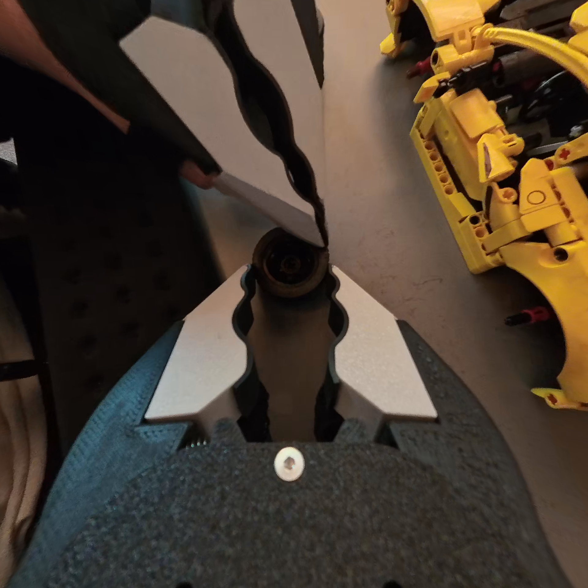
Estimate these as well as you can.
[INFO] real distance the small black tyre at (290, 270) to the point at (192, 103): 8.5 centimetres
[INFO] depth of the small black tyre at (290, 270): 14.3 centimetres
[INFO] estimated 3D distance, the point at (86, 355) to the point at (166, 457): 11.6 centimetres
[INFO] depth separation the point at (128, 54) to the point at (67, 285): 7.3 centimetres
